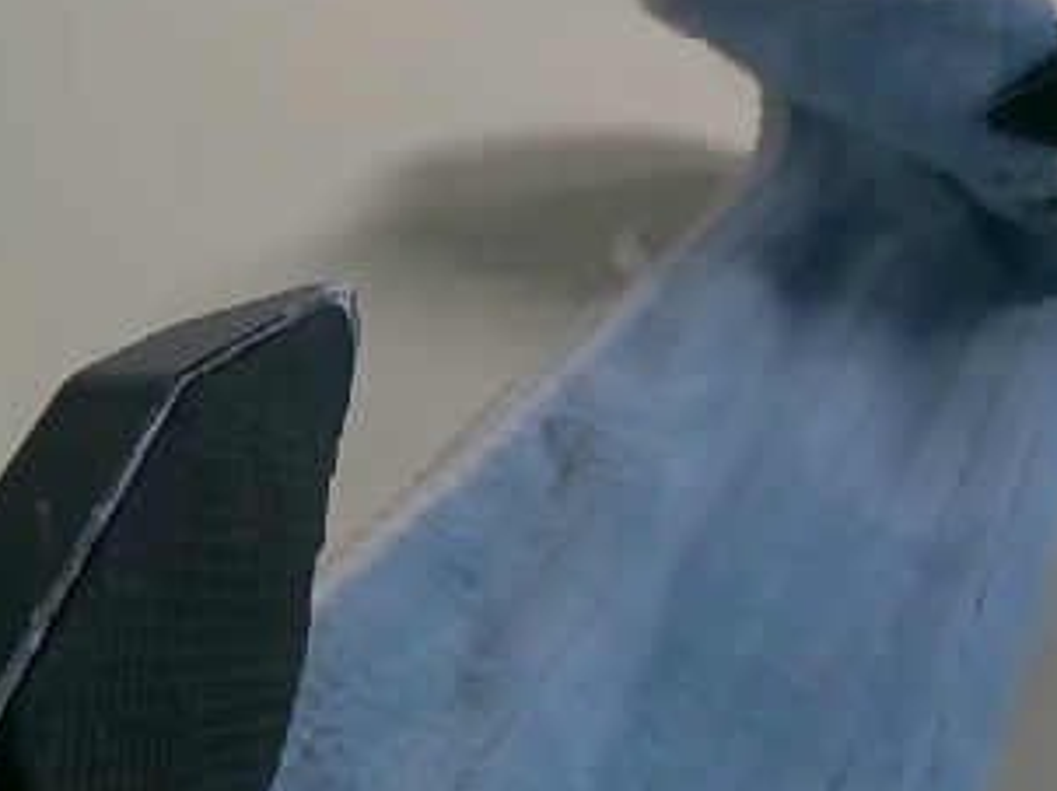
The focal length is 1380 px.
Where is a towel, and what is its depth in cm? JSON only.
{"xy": [649, 715], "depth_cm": 20.6}
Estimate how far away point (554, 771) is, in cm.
19.2
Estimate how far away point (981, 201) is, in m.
0.34
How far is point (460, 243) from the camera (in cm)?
33.3
